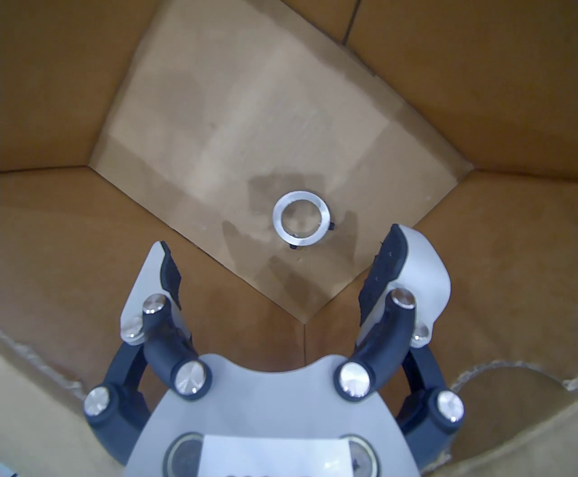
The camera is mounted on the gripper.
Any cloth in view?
no

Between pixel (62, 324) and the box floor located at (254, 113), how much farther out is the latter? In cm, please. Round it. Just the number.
8

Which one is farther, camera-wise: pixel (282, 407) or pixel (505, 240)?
pixel (505, 240)

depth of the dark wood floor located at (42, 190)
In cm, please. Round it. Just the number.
can't see any dark wood floor

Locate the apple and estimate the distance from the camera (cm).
no apple in view

